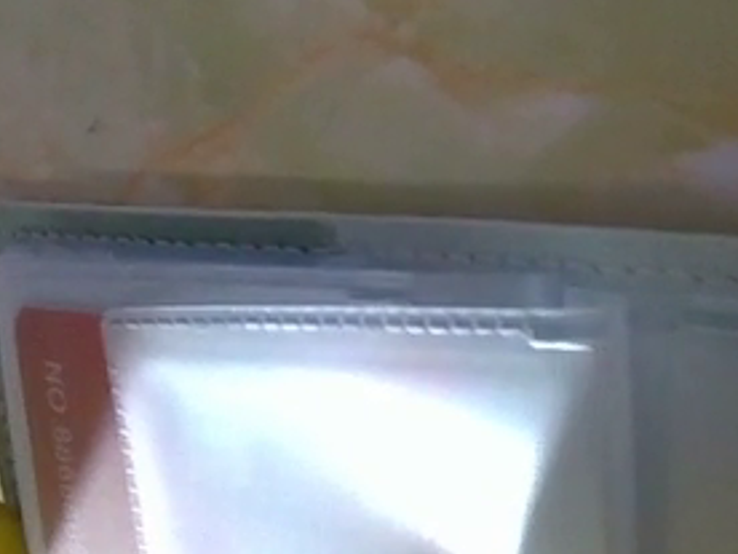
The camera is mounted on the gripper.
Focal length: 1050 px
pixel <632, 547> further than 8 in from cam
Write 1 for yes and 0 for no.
0
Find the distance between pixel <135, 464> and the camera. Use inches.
~4.5 in
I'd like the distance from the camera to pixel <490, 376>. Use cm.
~9.1 cm
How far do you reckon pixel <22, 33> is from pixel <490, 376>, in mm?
~72 mm
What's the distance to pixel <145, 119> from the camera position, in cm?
~11.8 cm
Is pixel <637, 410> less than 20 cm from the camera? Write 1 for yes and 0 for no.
1
